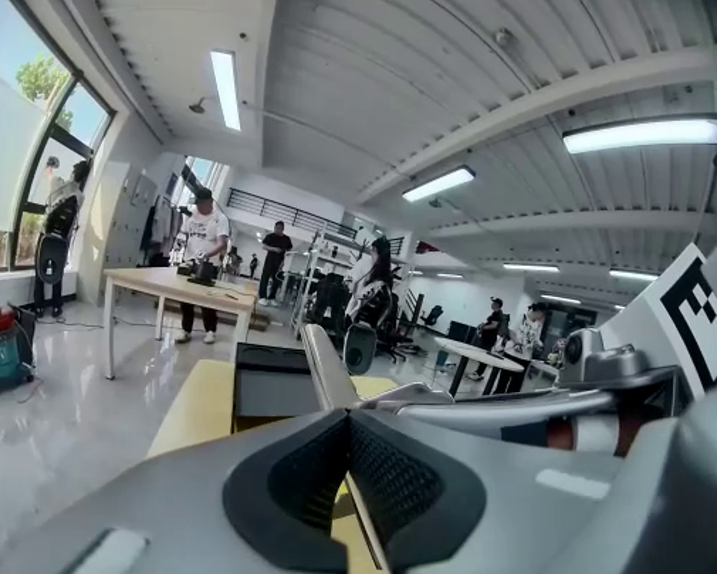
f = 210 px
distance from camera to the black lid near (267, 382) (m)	1.0
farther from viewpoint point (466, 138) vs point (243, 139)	point (243, 139)
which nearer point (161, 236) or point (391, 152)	point (391, 152)
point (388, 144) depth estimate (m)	7.2
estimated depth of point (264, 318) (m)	9.7
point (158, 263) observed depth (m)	9.4
